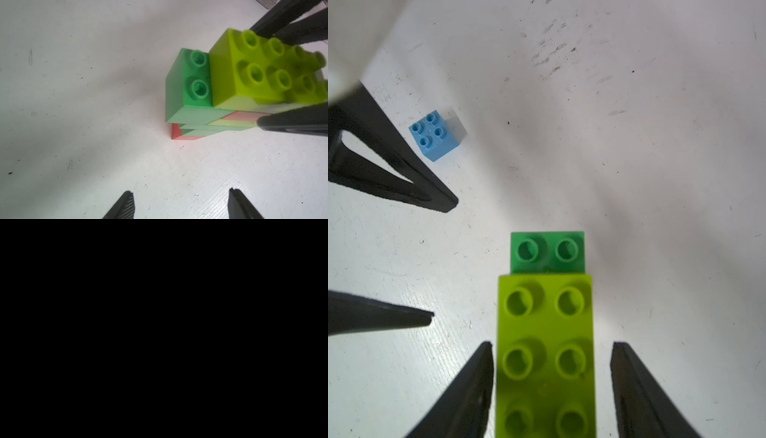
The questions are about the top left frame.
lateral correction for the lime brick at [255, 72]: Right
pre-approach gripper alignment for the dark green brick at [188, 84]: Right by 2 millimetres and up by 60 millimetres
the lime brick at [255, 72] along-axis offset from fingertips: 11 millimetres
the lime brick at [255, 72] above/below tool axis (wrist cam): Up by 68 millimetres
